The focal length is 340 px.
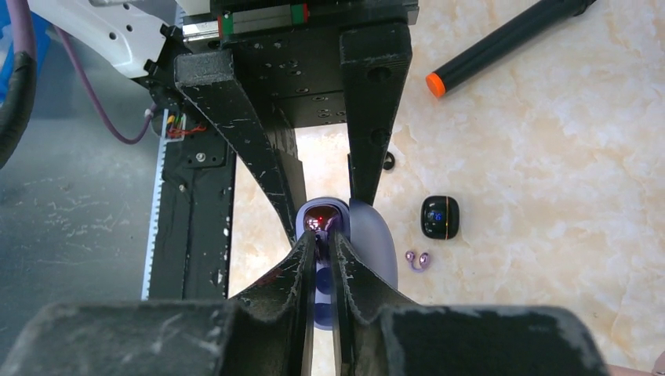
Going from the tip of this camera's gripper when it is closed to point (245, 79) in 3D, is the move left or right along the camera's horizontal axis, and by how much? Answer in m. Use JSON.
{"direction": "left", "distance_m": 0.027}

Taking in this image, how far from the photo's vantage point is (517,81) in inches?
17.49

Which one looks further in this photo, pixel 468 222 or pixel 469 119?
pixel 469 119

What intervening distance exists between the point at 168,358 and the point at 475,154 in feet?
1.487

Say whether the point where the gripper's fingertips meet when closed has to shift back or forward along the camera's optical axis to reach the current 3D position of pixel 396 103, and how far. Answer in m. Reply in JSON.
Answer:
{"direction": "back", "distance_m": 0.027}

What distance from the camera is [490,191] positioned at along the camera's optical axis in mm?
420

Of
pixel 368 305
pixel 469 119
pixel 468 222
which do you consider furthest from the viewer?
pixel 469 119

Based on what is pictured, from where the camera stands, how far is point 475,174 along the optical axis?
428 mm

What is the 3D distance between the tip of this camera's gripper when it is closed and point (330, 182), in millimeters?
317

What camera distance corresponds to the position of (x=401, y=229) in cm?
43.1

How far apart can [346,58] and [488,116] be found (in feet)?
1.304

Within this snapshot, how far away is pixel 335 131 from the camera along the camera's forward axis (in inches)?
18.92

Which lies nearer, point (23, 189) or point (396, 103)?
point (396, 103)

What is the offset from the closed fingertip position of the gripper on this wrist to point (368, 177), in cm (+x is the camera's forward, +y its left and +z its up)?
(0.2, -2.0, 2.6)

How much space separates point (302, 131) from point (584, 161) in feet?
1.189

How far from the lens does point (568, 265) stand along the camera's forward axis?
0.384m

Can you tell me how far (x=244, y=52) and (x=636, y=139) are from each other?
485 millimetres

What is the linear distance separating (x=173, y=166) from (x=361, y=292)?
50.4 centimetres

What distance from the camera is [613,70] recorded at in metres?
0.423

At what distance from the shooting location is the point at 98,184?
0.538 meters

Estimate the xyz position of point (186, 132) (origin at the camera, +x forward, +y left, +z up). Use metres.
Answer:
(0.516, 0.224, 0.088)

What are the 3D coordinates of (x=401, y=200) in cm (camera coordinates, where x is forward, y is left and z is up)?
(43.9, -8.9, -1.3)

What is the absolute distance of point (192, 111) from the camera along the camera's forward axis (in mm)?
491

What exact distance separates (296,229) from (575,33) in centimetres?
49.6

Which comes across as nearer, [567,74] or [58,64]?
[567,74]

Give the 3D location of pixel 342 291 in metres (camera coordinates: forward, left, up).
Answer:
(0.085, -0.002, -0.026)

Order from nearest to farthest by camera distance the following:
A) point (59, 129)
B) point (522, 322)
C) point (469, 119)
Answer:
1. point (522, 322)
2. point (469, 119)
3. point (59, 129)
